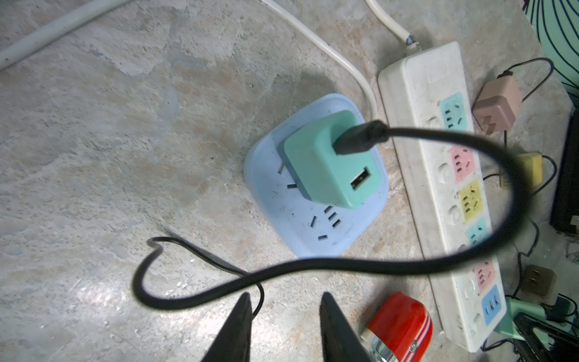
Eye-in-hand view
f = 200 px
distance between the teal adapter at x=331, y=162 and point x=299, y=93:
4 inches
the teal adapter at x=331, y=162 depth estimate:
3 inches
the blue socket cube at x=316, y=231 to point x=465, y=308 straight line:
8 inches
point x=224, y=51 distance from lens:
6 inches
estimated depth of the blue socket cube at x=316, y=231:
6 inches
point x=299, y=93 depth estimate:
6 inches
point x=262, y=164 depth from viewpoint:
5 inches
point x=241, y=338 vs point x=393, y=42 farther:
Point x=393, y=42
